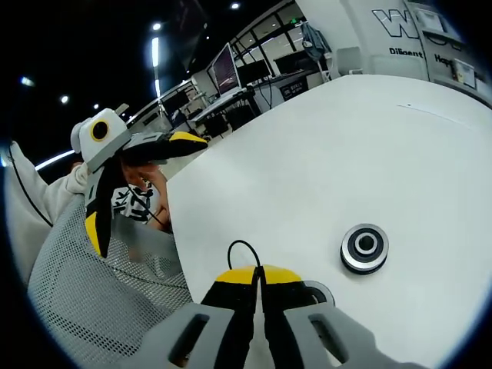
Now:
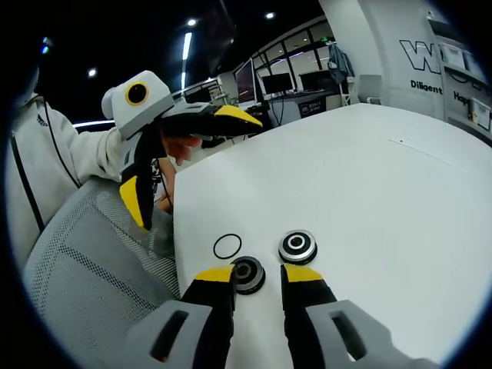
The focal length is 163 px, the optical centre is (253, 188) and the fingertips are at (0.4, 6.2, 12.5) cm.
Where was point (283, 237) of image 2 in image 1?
[346, 238]
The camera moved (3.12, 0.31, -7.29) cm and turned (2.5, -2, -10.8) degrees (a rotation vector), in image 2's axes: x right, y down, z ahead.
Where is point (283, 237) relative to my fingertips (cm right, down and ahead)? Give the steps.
Same point in image 1: (346, 238)
Lens distortion: too large to triangulate
Depth ≈ 17.9 cm
Right of the camera ≈ 3.4 cm
Down from the camera ≈ 5.6 cm
Offset = (right, down, depth) - fingertips = (3.4, 5.6, 17.9) - (0.4, 6.2, 12.5) = (3.0, -0.6, 5.4) cm
Between the fingers? no
